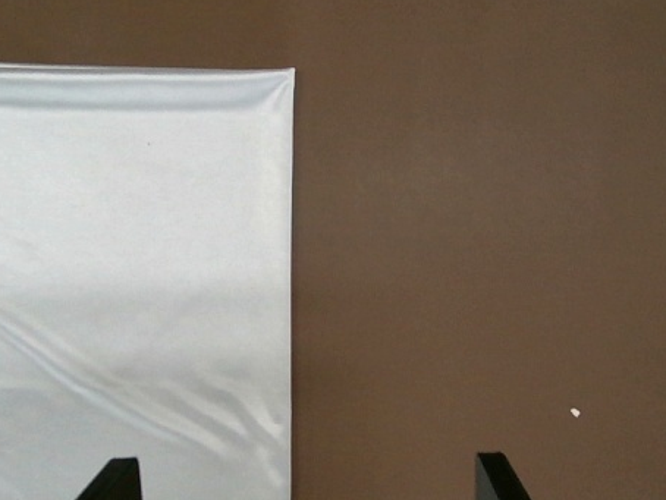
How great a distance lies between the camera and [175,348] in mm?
549

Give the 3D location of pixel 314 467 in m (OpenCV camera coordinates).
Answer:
(-0.018, 0.213, 0.555)

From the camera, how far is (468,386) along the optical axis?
0.546 metres

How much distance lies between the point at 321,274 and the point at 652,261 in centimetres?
32.2

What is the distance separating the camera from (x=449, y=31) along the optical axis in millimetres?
545

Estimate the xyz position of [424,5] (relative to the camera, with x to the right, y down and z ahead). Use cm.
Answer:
(8.9, -23.7, 54.6)

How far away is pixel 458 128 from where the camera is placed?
1.786 feet

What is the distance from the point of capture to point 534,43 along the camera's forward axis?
21.41 inches

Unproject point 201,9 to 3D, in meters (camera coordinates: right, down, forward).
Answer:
(-0.126, -0.231, 0.549)

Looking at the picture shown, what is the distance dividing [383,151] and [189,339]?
0.259 meters

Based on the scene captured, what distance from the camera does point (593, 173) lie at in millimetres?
543

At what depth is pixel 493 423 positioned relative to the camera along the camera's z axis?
545mm

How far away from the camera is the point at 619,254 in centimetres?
54.3

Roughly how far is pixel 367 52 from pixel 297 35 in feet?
0.227

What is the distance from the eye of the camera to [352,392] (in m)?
0.552

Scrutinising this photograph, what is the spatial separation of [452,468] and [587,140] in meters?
0.346

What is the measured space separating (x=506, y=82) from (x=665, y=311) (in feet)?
0.892

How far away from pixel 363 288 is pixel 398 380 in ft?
0.316
